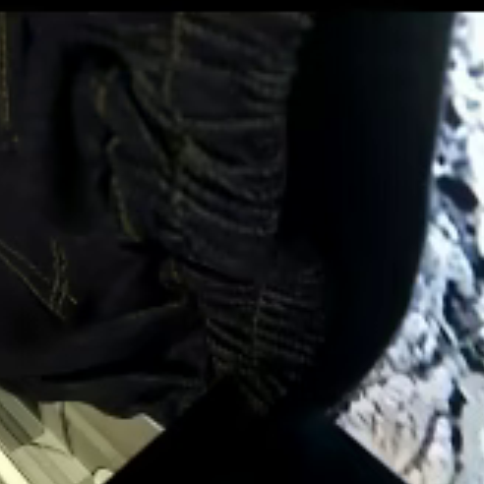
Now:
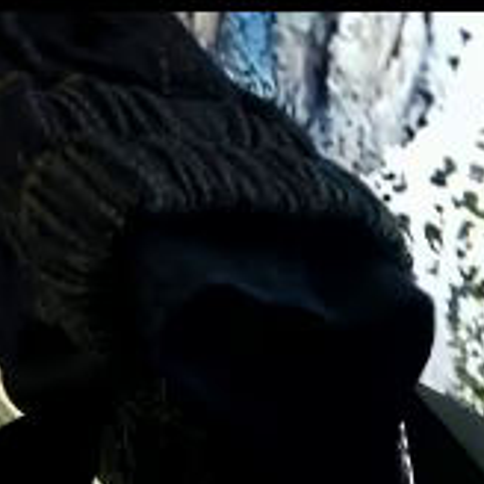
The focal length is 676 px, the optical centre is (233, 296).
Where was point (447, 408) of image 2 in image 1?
on the gripper
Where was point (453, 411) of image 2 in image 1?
on the gripper
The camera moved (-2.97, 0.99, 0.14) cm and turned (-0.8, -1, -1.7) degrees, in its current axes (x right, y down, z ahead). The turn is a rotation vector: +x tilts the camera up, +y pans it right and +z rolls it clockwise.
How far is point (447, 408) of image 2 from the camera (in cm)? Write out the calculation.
Match in image 1: it moves with the camera, so can't triangulate
Depth by eye ≈ 13.7 cm
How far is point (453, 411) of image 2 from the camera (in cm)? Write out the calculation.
Match in image 1: it moves with the camera, so can't triangulate
Depth by eye ≈ 13.4 cm
